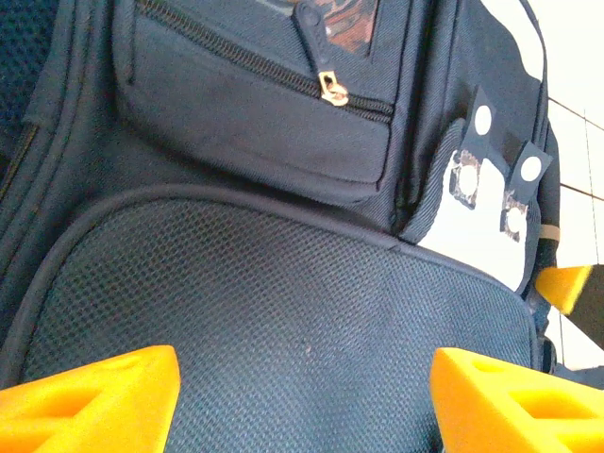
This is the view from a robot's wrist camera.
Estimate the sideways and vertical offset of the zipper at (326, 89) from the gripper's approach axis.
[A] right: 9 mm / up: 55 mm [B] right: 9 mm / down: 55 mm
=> A
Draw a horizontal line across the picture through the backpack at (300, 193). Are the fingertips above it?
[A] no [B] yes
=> A
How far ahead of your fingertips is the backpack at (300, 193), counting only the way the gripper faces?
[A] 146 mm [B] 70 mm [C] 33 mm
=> B
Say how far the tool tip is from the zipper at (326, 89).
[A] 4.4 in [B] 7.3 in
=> A
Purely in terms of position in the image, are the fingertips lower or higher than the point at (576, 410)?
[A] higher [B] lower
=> A
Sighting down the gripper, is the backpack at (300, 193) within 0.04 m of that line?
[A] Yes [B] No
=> A
